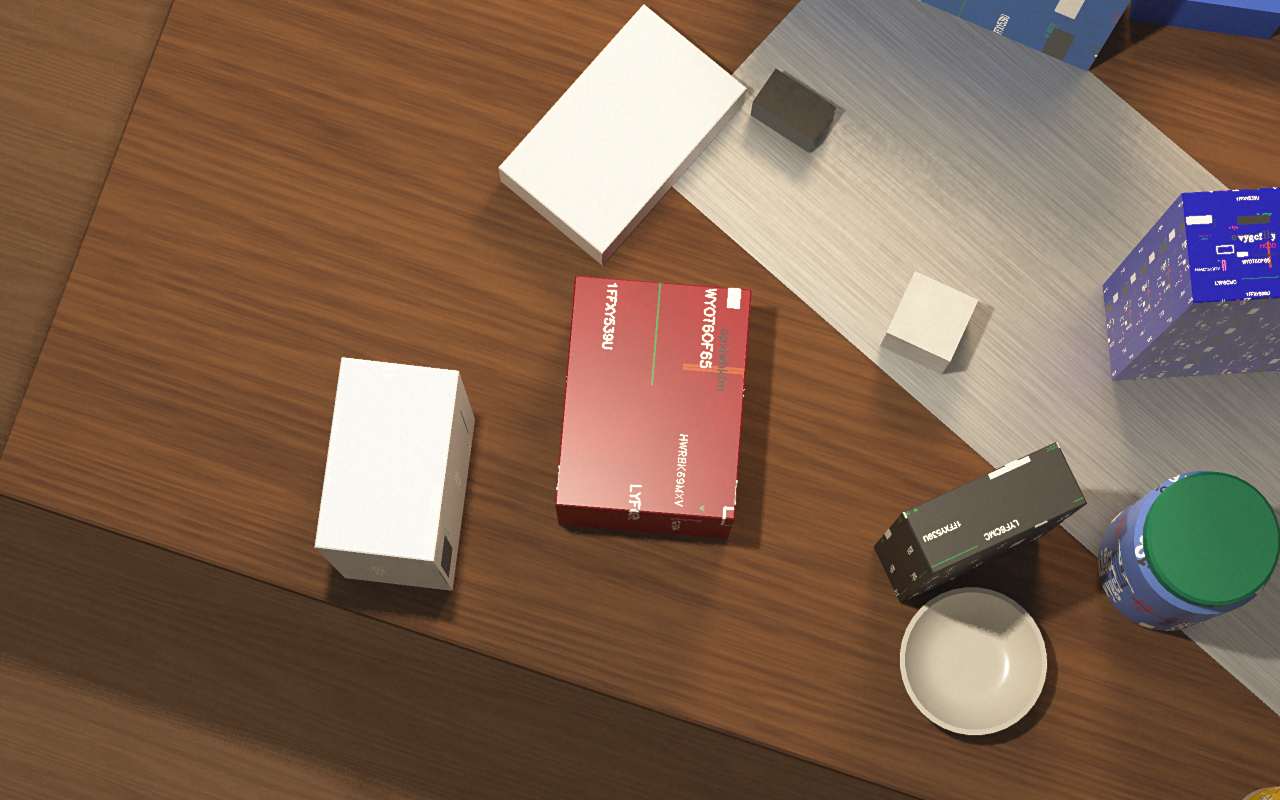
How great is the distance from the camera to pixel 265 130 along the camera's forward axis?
1529 millimetres

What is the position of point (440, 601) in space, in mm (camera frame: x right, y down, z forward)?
(-118, 119, 1479)

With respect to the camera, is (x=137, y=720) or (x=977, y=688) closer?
(x=977, y=688)

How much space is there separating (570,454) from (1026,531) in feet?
0.851

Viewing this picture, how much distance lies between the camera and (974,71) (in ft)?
5.049

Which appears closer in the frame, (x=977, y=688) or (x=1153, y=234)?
(x=1153, y=234)

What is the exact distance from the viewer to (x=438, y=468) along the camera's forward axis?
4.386ft

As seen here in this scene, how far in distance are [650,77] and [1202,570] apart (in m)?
0.439

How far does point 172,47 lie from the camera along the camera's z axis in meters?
1.538

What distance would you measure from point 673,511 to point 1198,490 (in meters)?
0.288

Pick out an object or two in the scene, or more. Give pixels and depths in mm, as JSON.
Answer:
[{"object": "jar", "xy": [1189, 551], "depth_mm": 1355}]

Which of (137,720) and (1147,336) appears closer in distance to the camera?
(1147,336)

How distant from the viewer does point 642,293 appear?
1.424 meters

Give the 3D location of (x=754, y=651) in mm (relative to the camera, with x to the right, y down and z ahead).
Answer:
(68, 148, 1476)

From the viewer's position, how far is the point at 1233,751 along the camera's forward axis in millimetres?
1468

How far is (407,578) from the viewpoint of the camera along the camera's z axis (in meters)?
1.438

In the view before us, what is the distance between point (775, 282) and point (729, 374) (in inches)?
4.67

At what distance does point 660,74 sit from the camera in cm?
150.3
